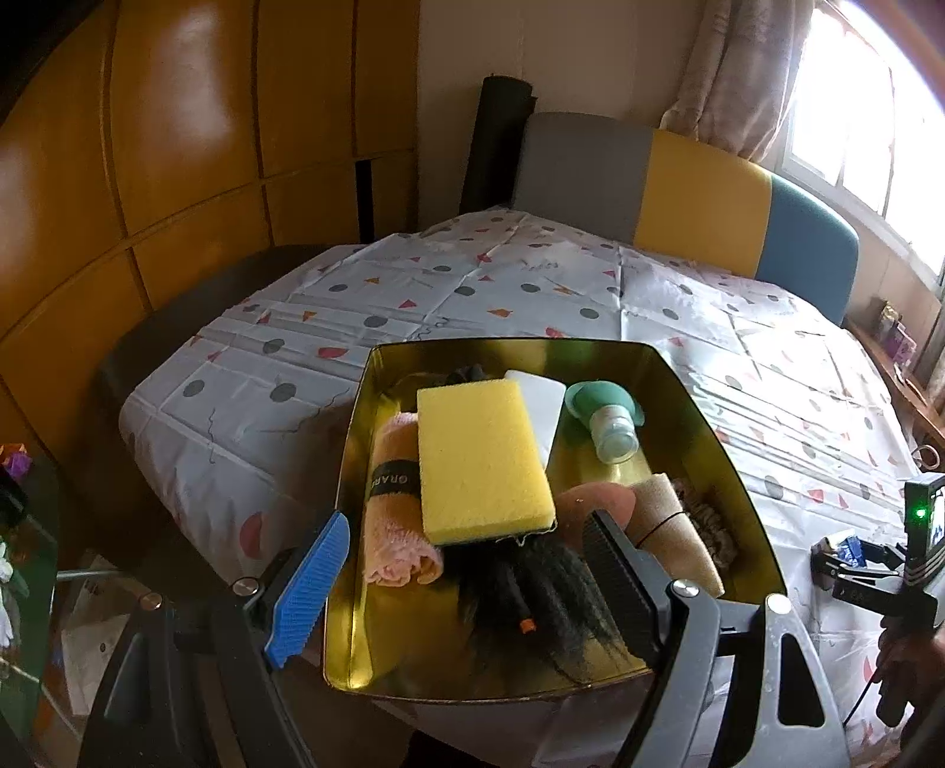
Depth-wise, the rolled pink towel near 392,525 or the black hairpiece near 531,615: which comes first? the black hairpiece
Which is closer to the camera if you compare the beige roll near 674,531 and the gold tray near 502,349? the beige roll
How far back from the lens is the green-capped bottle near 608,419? 26.7 cm
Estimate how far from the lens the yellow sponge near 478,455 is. 20.3 cm
